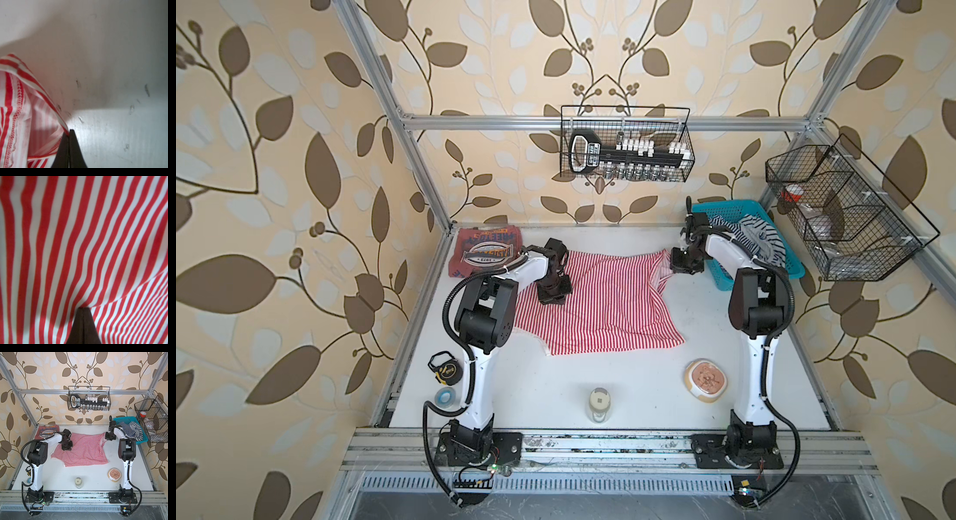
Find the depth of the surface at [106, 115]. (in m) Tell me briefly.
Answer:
From the lens, the surface at [106, 115] is about 0.112 metres away.
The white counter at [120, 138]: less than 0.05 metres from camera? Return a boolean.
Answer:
false
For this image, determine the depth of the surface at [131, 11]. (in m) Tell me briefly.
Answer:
From the viewpoint of this photo, the surface at [131, 11] is 0.090 metres away.
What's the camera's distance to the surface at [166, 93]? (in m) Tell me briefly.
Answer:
From the lens, the surface at [166, 93] is about 0.105 metres away.
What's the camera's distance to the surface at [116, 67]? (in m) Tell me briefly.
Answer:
Seen from the camera, the surface at [116, 67] lies at a depth of 0.100 metres.
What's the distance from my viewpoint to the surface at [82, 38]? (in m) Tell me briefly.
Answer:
In camera coordinates, the surface at [82, 38] has a depth of 0.095 metres.
